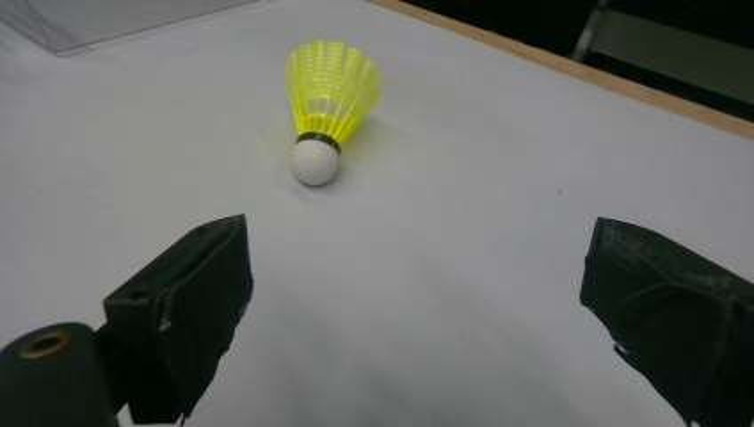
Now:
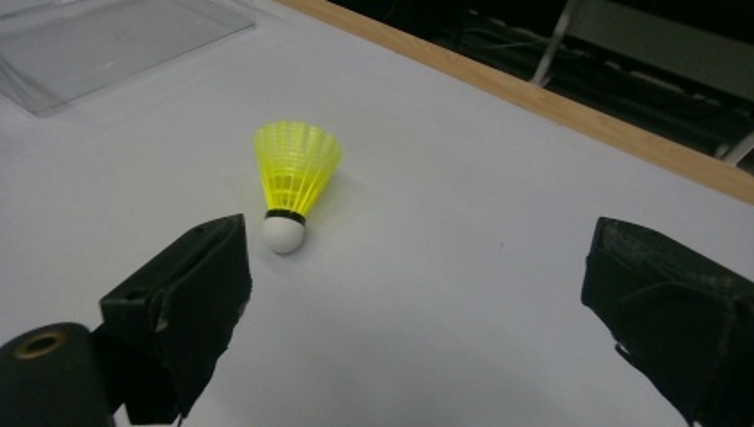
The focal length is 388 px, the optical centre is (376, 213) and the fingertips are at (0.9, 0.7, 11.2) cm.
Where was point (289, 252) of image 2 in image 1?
[321, 184]
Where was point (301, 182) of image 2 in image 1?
[337, 106]
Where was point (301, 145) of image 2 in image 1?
[339, 66]
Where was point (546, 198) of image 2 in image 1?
[600, 156]
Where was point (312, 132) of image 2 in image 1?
[351, 54]
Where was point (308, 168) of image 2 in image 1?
[345, 92]
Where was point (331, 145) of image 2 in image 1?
[371, 72]
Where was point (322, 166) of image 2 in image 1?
[361, 93]
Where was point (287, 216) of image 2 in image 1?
[321, 139]
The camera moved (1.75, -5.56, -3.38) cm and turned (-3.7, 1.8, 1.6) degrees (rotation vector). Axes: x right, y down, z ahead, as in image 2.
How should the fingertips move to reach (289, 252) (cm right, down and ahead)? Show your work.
Match in image 1: (321, 184)
Lens distortion: small
With the camera's turn undone = (321, 184) rotated by (3.7, -1.8, -1.6) degrees = (307, 160)
Disparity in y = 160 - 252 = -92 px
Pixels from centre = 160 - 213 = -53 px
Depth = (focal length × move down - pixels from centre × move ahead) / disparity = (388 × (-5.56) - (-53) × (-3.38)) / (-92) = (-2157.28 - 179.14) / (-92) = -2336.42 / (-92) = 25.4 cm
Right of the camera = (x - centre x) × depth / focal length = (289 - 376) × 25.4 / 388 = -5.7 cm
Down from the camera = (y - centre y) × depth / focal length = (252 - 213) × 25.4 / 388 = 2.6 cm
Offset = (right, down, depth) - fingertips = (-5.7, 2.6, 25.4) - (0.9, 0.7, 11.2) = (-6.6, 1.9, 14.2) cm
If I closed now, would that point be between the fingertips? no
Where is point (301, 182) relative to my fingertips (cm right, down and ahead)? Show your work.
Match in image 1: (337, 106)
Lens distortion: small
With the camera's turn undone = (337, 106) rotated by (3.7, -1.8, -1.6) degrees = (320, 79)
Disparity in y = 79 - 182 = -103 px
Pixels from centre = 79 - 213 = -134 px
Depth = (focal length × move down - pixels from centre × move ahead) / disparity = (388 × (-5.56) - (-134) × (-3.38)) / (-103) = (-2157.28 - 452.92) / (-103) = -2610.2 / (-103) = 25.3 cm
Right of the camera = (x - centre x) × depth / focal length = (301 - 376) × 25.3 / 388 = -4.9 cm
Down from the camera = (y - centre y) × depth / focal length = (182 - 213) × 25.3 / 388 = -2.0 cm
Offset = (right, down, depth) - fingertips = (-4.9, -2.0, 25.3) - (0.9, 0.7, 11.2) = (-5.8, -2.7, 14.1) cm
If I closed now, would that point be between the fingertips? no
